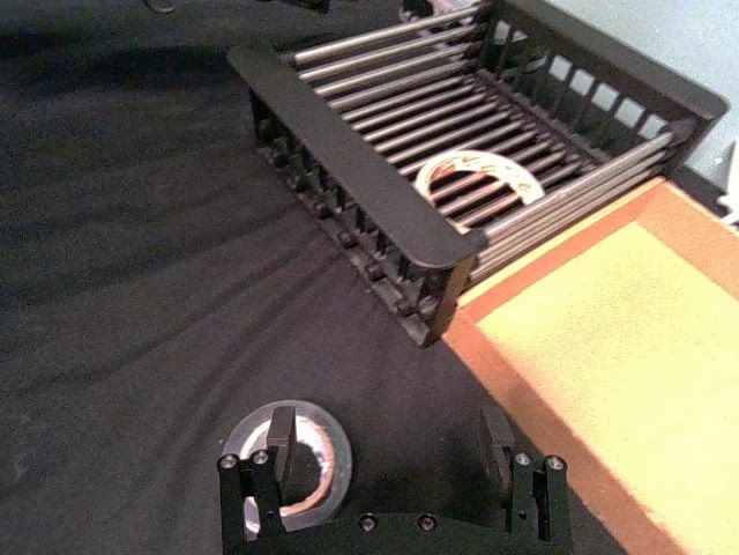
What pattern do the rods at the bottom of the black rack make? Parallel stripes
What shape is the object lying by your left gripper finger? A round ring
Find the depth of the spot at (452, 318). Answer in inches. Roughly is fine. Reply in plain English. 10 inches or so.
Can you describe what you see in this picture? Your gripper is above a dark cloth with a roll of tape near its left finger, next to a black rack with metal rods holding another ring-shaped roll, and an open shallow box with a yellowish inside.
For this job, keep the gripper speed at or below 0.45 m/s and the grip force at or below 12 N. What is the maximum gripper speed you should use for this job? The gripper speed should not exceed 0.45 m/s.
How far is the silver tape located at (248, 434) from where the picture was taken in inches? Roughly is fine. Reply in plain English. About 9 inches.
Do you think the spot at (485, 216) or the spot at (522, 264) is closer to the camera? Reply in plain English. The spot at (522, 264) is the nearer one.
